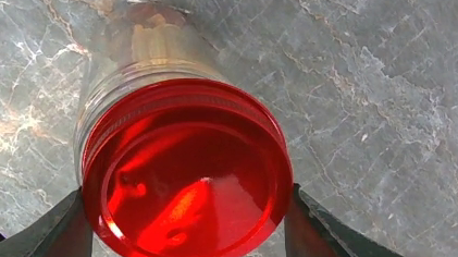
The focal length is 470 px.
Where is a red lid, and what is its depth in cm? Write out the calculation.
Pixel: (186, 163)
Endpoints: (83, 175), (292, 175)
Size in the image = 292 - 83 = 209 px
Physical size ~ 6.0 cm
Distance from the camera = focal length * physical size / size in the image = 470 * 6.0 / 209 = 13.5 cm
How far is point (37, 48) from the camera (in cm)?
24.5
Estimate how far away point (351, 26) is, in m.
0.269
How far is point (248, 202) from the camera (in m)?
0.141
